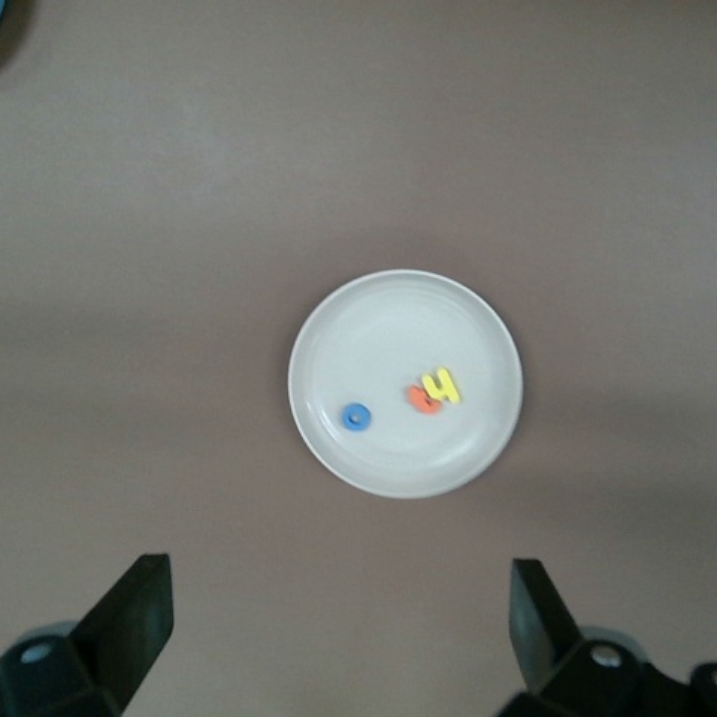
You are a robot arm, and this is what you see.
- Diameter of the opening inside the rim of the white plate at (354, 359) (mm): 190 mm
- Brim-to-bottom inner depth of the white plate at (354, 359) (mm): 19 mm
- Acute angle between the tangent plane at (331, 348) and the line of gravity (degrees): 76 deg
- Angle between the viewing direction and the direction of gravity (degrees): 13 deg
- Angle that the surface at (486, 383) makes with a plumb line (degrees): 73 deg
